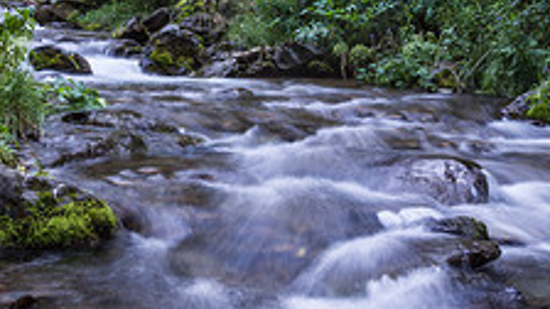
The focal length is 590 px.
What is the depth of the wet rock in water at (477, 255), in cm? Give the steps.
Opposite edges: (446, 258), (500, 256)
Real size ≈ 31.1 cm
Apparent size = √((500 − 446)² + (258 − 256)²) = 54 px
Depth = focal length × real size / apparent size = 590 × 31.1 / 54 = 339.8 cm
